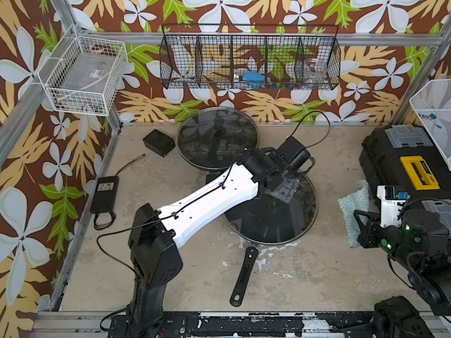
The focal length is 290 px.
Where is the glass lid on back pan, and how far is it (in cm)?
(210, 138), 95.4 cm
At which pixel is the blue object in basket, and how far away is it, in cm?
(253, 79), 96.0 cm
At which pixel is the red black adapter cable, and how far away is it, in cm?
(98, 228), 92.7 cm
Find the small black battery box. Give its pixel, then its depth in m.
(161, 144), 1.109 m
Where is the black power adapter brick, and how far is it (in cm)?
(104, 197), 98.9 cm
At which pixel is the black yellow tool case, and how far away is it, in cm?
(404, 158), 90.3 cm
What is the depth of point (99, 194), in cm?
99.6
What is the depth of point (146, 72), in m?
1.075
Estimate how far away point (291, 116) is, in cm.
125.1
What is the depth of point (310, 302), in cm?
80.8
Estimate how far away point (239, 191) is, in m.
0.518
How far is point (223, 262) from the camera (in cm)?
86.9
